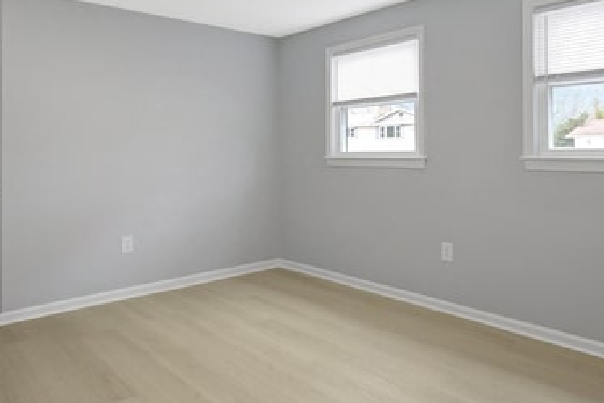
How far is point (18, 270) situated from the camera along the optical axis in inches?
144

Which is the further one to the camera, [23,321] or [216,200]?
[216,200]

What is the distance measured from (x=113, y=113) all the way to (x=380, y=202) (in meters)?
2.35

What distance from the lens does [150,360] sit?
10.0ft

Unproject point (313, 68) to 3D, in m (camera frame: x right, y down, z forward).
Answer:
(0.11, -1.32, 4.86)

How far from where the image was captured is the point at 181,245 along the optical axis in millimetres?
4605

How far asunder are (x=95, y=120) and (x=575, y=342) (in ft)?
12.2

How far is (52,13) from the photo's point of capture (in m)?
3.62

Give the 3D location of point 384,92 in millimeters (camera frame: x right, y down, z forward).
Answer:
(699, -941, 4258)

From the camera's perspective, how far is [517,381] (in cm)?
281

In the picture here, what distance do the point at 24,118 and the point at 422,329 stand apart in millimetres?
3210

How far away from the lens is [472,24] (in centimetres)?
352

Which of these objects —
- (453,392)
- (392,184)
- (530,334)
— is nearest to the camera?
(453,392)

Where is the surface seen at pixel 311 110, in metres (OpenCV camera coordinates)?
(0.09, -0.91, 4.91)

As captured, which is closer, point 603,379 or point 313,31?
point 603,379

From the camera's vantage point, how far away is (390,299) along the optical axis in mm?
4240

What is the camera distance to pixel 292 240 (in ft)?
17.2

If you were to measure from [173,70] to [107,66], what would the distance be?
2.02 ft

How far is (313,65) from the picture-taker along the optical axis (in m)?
4.85

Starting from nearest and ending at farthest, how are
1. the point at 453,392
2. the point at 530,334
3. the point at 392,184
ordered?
the point at 453,392, the point at 530,334, the point at 392,184

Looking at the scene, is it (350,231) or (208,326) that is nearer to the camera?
(208,326)

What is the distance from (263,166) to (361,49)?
158cm

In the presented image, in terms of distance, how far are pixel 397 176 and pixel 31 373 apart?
2.87 metres
